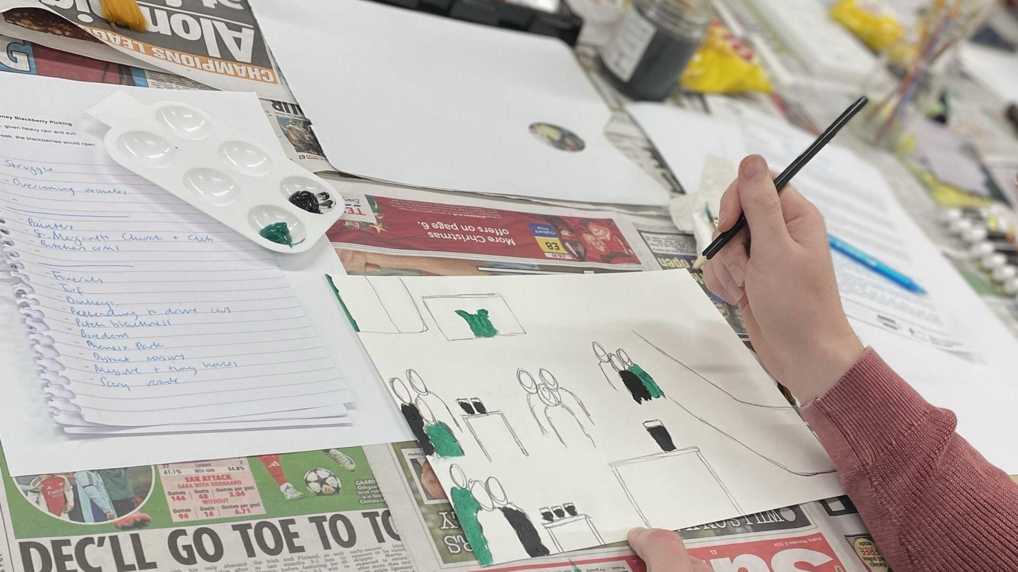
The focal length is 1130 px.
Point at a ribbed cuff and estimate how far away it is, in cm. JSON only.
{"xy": [864, 412], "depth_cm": 73.6}
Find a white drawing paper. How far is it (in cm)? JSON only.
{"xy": [592, 410], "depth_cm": 70.1}
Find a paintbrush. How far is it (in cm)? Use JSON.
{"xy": [785, 177], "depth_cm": 77.8}
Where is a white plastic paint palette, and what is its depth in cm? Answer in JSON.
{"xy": [220, 171], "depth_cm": 72.4}
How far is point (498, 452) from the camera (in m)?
0.653
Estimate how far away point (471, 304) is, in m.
0.731
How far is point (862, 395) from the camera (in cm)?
73.9
